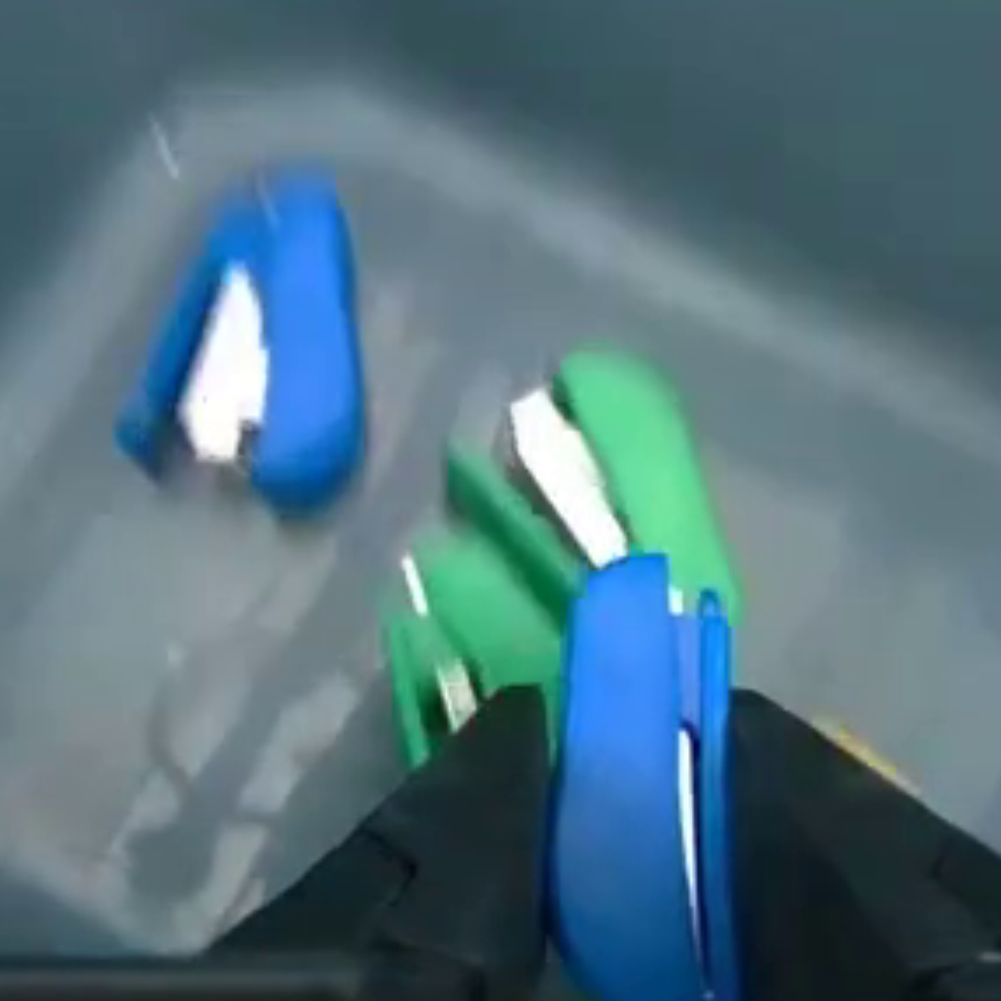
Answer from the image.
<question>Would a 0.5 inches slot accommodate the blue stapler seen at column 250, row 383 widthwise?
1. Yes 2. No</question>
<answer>2</answer>
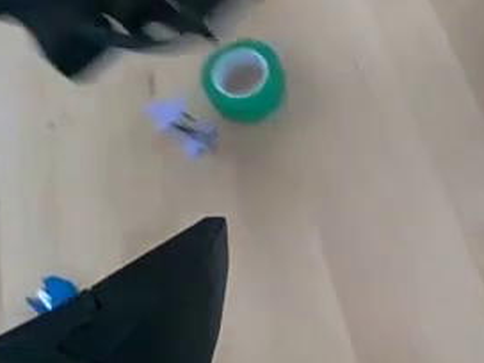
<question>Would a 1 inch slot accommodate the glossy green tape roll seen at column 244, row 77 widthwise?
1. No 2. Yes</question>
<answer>1</answer>
